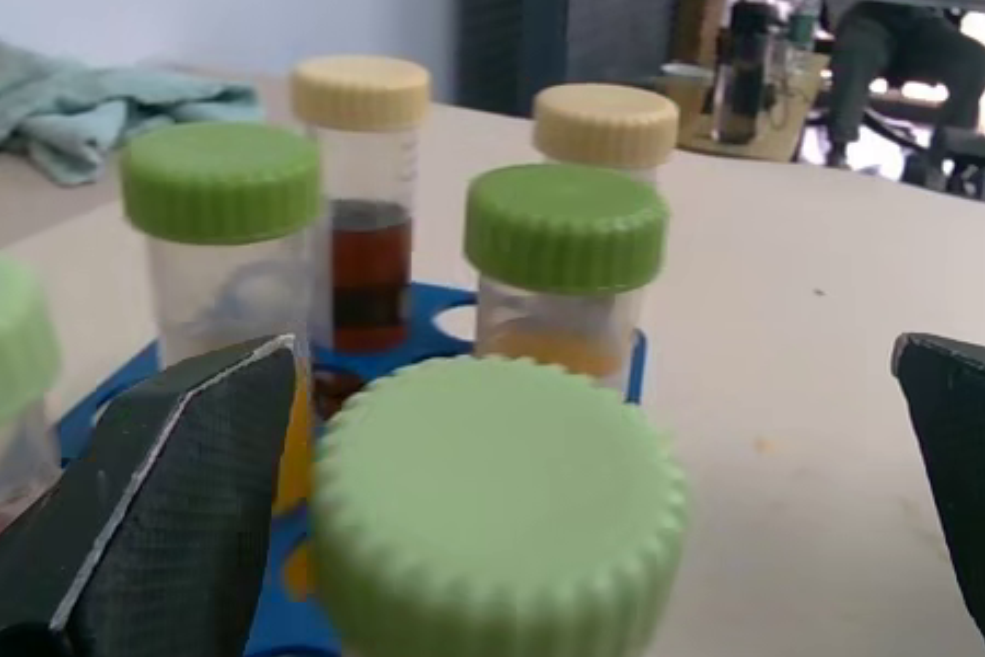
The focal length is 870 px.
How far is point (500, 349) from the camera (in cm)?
15.9
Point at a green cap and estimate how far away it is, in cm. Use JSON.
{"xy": [500, 506], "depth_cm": 7.3}
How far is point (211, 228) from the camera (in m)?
0.145
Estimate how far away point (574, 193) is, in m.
0.151
